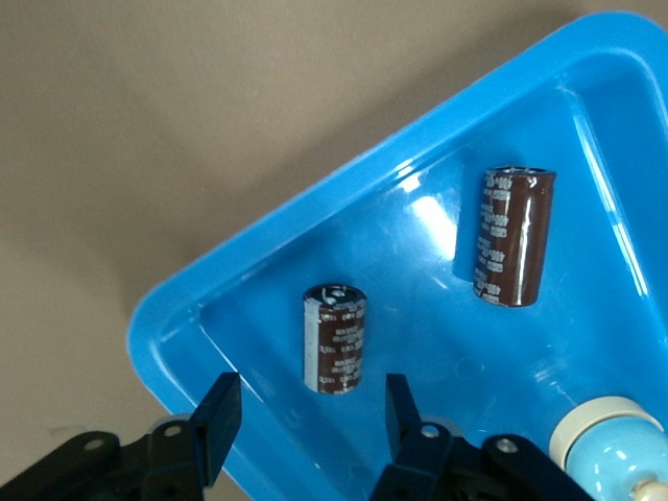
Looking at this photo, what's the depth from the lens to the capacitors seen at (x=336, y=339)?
18 centimeters
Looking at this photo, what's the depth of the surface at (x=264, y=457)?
21 centimeters
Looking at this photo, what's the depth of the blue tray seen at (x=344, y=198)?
16 centimeters
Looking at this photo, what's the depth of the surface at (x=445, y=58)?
18 centimeters
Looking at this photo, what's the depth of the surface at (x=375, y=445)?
24 centimeters
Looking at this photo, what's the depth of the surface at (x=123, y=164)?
18 centimeters
